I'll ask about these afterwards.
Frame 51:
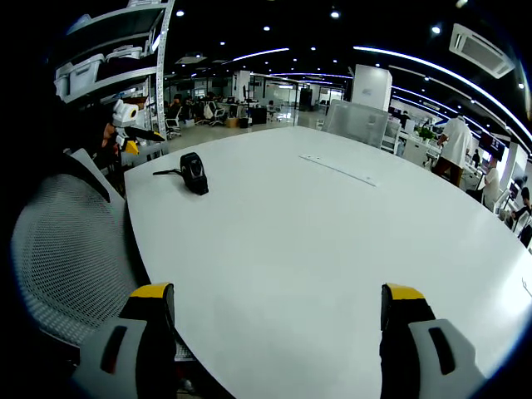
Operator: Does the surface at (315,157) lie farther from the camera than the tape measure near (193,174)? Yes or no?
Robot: Yes
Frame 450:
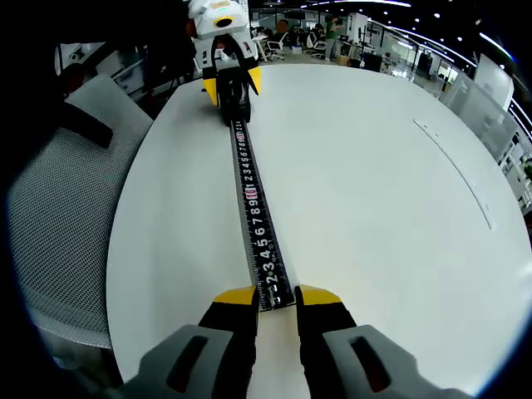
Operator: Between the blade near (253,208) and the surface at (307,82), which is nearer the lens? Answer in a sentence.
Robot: Pretty sure it's the blade near (253,208).
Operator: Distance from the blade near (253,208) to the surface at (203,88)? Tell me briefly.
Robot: Roughly 43.5 centimetres.
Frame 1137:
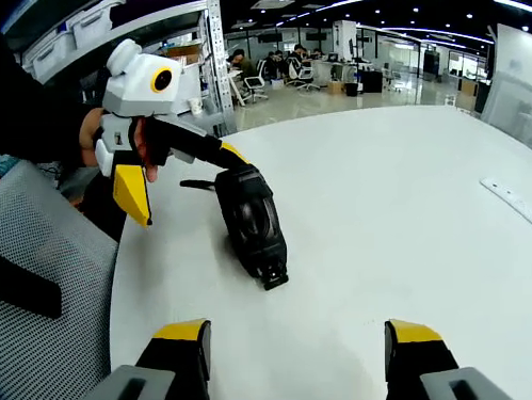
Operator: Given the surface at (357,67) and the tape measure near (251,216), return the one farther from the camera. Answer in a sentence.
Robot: The surface at (357,67) is more distant.
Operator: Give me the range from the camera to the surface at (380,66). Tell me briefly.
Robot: About 425.7 centimetres from the camera.
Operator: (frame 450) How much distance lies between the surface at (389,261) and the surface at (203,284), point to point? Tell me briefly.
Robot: Best guess: 16.6 centimetres.
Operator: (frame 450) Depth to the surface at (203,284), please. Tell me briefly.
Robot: Close to 12.8 centimetres.
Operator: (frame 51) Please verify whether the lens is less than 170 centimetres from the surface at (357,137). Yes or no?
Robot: Yes
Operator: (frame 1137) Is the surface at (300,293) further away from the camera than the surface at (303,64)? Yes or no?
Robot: No
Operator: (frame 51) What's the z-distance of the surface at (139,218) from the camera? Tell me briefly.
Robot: Around 31.3 centimetres.
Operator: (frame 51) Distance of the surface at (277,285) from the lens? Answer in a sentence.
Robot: It's roughly 22.5 centimetres from the lens.
